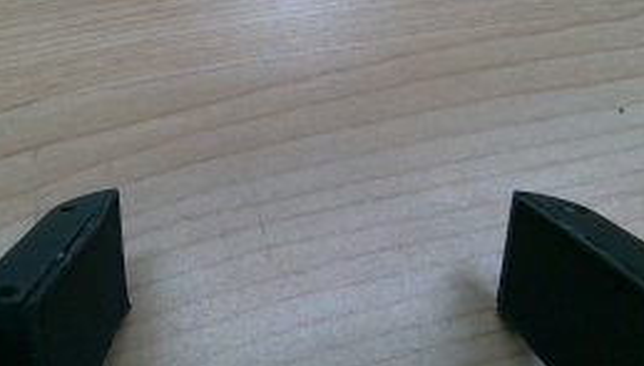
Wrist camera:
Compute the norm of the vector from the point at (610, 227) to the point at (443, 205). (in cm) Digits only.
3.9
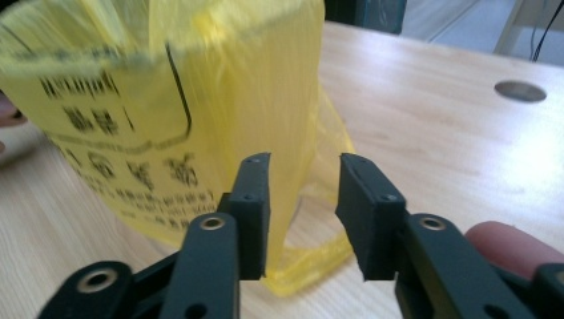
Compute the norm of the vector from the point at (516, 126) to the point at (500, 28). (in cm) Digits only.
226.9
